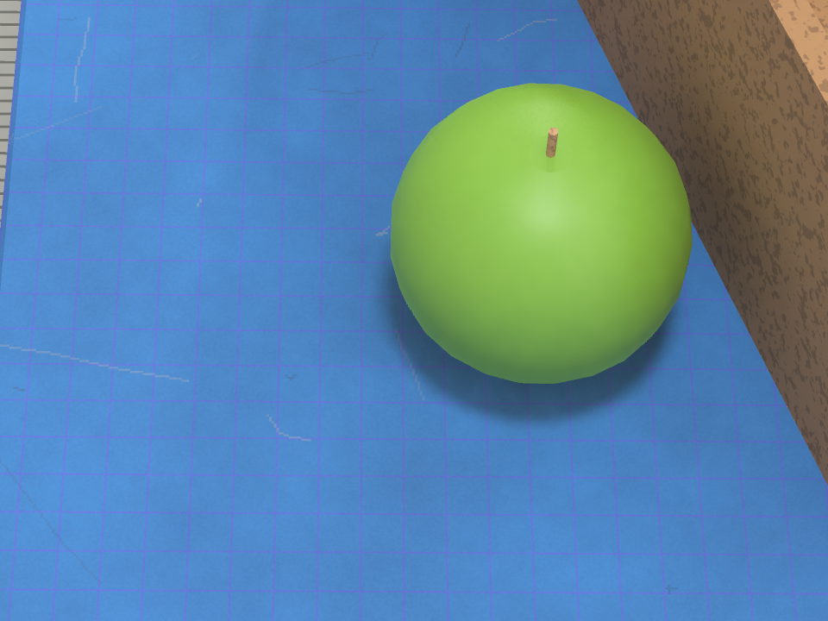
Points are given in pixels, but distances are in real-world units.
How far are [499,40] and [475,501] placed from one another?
6.34 inches

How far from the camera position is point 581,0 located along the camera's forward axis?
803 mm

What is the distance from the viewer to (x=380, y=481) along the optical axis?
71.6 cm

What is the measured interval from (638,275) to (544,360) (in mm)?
35

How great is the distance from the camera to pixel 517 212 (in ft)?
2.22

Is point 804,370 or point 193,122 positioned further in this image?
point 193,122

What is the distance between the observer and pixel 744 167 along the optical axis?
2.325ft

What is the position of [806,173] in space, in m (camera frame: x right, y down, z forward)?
(0.102, -0.035, 0.666)

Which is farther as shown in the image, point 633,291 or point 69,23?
point 69,23

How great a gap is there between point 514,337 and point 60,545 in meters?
0.14

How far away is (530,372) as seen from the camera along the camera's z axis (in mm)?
697

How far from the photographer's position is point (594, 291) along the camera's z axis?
67.8 centimetres

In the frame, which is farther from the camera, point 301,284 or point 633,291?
point 301,284

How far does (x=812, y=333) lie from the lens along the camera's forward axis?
0.70 metres

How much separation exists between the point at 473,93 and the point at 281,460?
0.458 feet

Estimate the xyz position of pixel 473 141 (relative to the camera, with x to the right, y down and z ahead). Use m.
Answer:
(0.016, -0.045, 0.689)

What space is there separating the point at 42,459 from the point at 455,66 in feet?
0.59

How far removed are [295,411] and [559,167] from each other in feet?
0.36

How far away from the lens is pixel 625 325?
690 millimetres

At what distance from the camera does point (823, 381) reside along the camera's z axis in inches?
27.53

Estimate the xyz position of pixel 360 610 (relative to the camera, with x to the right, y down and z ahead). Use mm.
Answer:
(-15, 81, 695)
